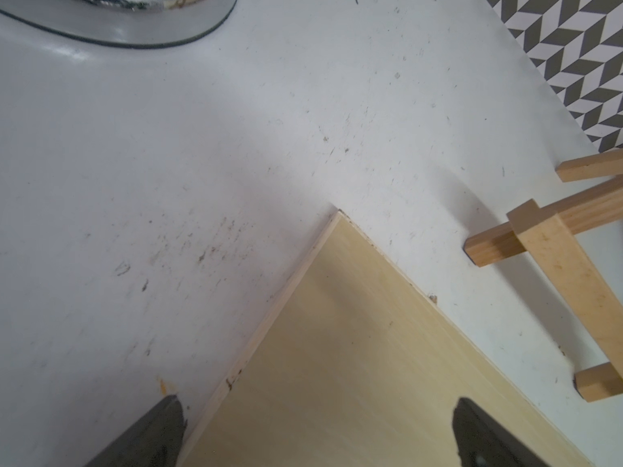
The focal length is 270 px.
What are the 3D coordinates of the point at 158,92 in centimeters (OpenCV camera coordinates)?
(-7.4, -6.4, 12.8)

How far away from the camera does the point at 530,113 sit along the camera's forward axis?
1.234 ft

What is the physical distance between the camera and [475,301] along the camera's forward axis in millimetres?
211

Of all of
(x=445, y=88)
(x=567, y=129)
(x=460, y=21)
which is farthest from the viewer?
(x=567, y=129)

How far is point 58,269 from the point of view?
9.1 cm

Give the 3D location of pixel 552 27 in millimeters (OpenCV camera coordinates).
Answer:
(318, -258, 394)

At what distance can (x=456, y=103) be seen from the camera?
27.8 cm

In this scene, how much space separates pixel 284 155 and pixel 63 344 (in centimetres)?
12.6

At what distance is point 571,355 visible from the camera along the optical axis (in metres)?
0.260

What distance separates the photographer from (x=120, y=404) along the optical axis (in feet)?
0.297

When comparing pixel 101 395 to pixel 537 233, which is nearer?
pixel 101 395

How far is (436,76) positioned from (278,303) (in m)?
0.259

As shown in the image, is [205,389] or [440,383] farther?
[440,383]

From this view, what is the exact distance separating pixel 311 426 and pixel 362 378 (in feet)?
0.114

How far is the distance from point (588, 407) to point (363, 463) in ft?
0.832

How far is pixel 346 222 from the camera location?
166mm

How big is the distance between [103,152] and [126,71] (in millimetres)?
41

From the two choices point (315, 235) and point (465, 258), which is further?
point (465, 258)

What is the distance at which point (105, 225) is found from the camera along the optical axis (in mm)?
103

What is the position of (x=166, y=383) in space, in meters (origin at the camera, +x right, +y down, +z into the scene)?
(-0.056, 0.054, 0.099)

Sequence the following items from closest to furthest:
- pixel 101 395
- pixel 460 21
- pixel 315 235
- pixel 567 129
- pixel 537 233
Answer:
pixel 101 395
pixel 315 235
pixel 537 233
pixel 460 21
pixel 567 129

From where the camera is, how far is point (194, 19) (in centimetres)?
14.1

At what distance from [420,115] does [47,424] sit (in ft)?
0.928
